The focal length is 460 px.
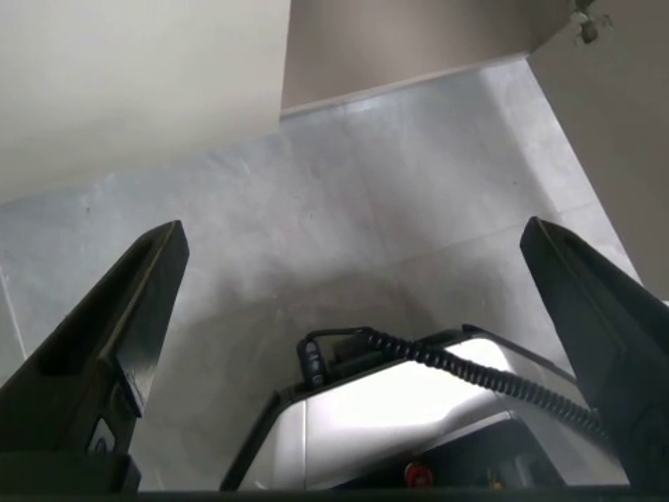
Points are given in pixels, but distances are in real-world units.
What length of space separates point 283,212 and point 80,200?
11.64 inches

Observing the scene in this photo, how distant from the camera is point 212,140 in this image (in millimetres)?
549

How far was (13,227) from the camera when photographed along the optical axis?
0.625 meters

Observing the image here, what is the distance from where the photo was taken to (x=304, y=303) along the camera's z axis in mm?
689

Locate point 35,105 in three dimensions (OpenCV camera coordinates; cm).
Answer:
(-22.3, -10.8, 32.7)

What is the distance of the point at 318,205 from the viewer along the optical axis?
69.8 cm

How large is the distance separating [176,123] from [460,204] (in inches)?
18.10

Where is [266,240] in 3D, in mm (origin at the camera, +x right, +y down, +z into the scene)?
(-104, -16, 684)

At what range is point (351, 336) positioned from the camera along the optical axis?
1.656 feet

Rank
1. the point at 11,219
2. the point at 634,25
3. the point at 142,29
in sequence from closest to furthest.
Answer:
1. the point at 142,29
2. the point at 634,25
3. the point at 11,219

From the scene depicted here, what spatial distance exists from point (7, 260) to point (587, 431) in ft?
2.535

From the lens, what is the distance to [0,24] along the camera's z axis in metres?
0.232

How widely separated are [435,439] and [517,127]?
1.729 feet

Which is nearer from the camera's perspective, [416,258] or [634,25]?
[634,25]

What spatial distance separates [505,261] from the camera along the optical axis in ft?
2.426

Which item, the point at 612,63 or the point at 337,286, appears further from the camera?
the point at 337,286

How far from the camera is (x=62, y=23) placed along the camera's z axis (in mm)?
250

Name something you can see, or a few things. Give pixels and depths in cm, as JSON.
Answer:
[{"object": "floor", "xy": [339, 166], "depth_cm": 70.5}]
